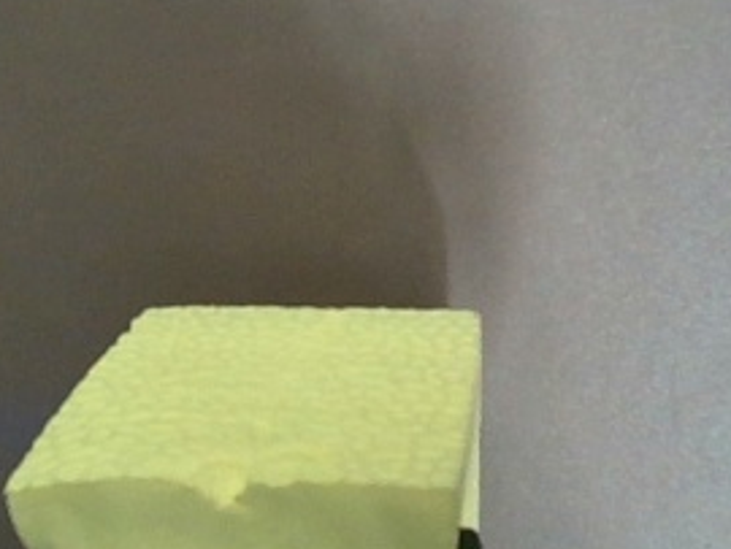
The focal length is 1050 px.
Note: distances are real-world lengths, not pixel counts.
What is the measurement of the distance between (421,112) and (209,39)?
0.040 m

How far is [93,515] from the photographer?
0.132 meters

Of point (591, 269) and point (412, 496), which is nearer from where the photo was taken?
point (412, 496)

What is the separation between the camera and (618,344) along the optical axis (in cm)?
19.4

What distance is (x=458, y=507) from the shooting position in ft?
0.425

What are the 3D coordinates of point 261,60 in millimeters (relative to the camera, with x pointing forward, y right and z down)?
(185, -19, -38)

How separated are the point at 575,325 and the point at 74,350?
97 millimetres

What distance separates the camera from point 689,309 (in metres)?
0.190

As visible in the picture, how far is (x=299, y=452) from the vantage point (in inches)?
5.32

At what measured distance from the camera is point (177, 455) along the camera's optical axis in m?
0.135

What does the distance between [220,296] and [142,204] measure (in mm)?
23

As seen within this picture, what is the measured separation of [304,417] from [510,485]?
0.074m

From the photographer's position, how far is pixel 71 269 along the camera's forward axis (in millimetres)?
201

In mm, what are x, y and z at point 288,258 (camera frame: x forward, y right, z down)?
(196, -15, -3)

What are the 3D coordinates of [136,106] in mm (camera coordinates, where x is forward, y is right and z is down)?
(190, -42, -31)

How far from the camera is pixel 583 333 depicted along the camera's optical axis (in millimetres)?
194

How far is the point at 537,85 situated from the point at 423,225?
0.032 metres

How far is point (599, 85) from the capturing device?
0.180 metres

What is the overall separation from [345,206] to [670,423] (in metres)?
0.072
